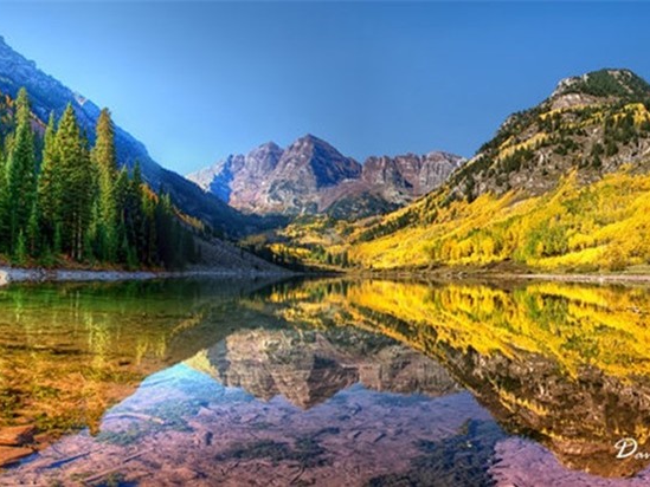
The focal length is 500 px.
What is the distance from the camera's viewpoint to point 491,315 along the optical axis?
41.9 m

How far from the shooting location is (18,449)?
367 inches

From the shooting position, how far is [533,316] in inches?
1593

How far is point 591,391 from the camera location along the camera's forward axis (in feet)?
51.2

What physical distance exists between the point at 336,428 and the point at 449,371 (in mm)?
8568

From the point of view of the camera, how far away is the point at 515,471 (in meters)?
9.27

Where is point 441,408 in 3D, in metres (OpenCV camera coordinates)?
(3.30, 4.70, 14.13)

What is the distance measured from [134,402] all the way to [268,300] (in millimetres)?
49213

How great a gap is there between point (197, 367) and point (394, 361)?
8.33 meters

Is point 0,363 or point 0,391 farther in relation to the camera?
point 0,363

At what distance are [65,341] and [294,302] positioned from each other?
41709mm

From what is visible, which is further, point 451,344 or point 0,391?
point 451,344

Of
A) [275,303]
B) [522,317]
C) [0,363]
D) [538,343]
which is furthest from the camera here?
[275,303]

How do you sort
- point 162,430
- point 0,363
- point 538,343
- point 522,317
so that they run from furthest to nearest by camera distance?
point 522,317 > point 538,343 > point 0,363 > point 162,430

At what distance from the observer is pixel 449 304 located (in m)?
56.6

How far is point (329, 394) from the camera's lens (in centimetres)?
1589

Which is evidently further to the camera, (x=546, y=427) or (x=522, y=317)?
(x=522, y=317)

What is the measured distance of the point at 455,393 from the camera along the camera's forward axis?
15910mm

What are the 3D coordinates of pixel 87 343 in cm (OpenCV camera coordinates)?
(-1033, 436, 2170)

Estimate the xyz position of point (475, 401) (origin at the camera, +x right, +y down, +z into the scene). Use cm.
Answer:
(449, 472, 1483)

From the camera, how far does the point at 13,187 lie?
78557 millimetres

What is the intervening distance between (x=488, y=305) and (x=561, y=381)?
3712 centimetres

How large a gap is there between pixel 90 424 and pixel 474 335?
23120mm
